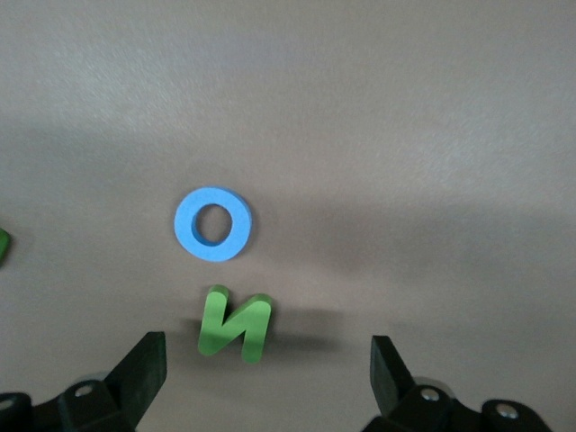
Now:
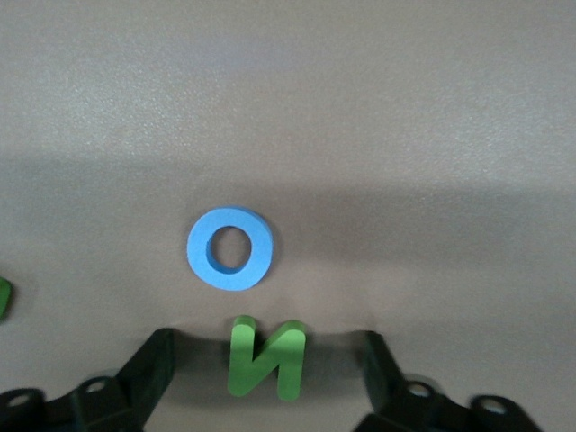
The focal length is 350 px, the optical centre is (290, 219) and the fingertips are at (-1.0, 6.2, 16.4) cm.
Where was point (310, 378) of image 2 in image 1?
[272, 346]
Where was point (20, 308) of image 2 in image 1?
[15, 258]
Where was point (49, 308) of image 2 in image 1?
[42, 261]
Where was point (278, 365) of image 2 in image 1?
[244, 331]
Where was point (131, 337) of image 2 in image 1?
[116, 295]
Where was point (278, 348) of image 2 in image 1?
[246, 316]
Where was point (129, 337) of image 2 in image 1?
[113, 295]
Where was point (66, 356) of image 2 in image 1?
[54, 306]
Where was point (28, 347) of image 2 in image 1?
[19, 295]
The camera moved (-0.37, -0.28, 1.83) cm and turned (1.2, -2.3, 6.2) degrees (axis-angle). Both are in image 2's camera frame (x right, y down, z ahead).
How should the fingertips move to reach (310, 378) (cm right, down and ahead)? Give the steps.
Same point in image 1: (272, 346)
Lens distortion: small
With the camera's turn undone = (272, 346) rotated by (-1.2, 2.3, -6.2) degrees = (300, 355)
Shift in y = 355 - 378 = -23 px
Pixels from centre = 355 - 219 = 136 px
Depth = (focal length * move down - pixels from centre * move ahead) / shift = (350 * (-0.28) - 136 * 1.83) / (-23) = (-98 - 248.88) / (-23) = -346.88 / (-23) = 15.1 cm
Right of the camera = (x - centre x) * depth / focal length = (310 - 290) * 15.1 / 350 = 0.9 cm
Down from the camera = (y - centre y) * depth / focal length = (378 - 219) * 15.1 / 350 = 6.9 cm
From the fingertips = (right, down, depth) - fingertips = (0.9, 6.9, 15.1) - (-1.0, 6.2, 16.4) = (1.9, 0.7, -1.3) cm
Between the fingers? yes
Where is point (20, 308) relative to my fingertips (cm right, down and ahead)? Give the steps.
Same point in image 1: (15, 258)
Lens distortion: small
With the camera's turn undone = (15, 258) rotated by (-1.2, 2.3, -6.2) degrees = (42, 292)
Shift in x = 42 - 20 = 22 px
Pixels from centre = 42 - 290 = -248 px
Depth = (focal length * move right - pixels from centre * move ahead) / shift = (350 * (-0.37) - (-248) * 1.83) / 22 = (-129.5 - (-453.84)) / 22 = 324.34 / 22 = 14.7 cm
Right of the camera: about -11.5 cm
Down from the camera: about 3.8 cm
From the fingertips = (right, down, depth) - fingertips = (-11.5, 3.8, 14.7) - (-1.0, 6.2, 16.4) = (-10.5, -2.4, -1.7) cm
Between the fingers? no
